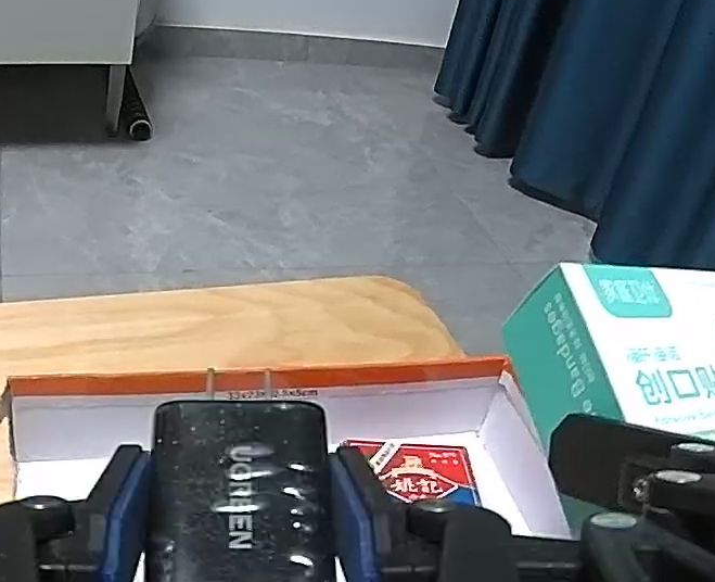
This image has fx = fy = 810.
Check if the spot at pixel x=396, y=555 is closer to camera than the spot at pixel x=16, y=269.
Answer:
yep
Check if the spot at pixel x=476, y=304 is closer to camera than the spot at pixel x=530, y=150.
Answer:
yep
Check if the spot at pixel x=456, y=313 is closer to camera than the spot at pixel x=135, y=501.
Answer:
nope
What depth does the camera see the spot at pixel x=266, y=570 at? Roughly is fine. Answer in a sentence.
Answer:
The camera is separated from the spot at pixel x=266, y=570 by 5 inches.
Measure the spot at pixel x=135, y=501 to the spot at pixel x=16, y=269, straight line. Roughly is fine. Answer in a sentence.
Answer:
Between the spot at pixel x=135, y=501 and the spot at pixel x=16, y=269, the distance is 38 inches.
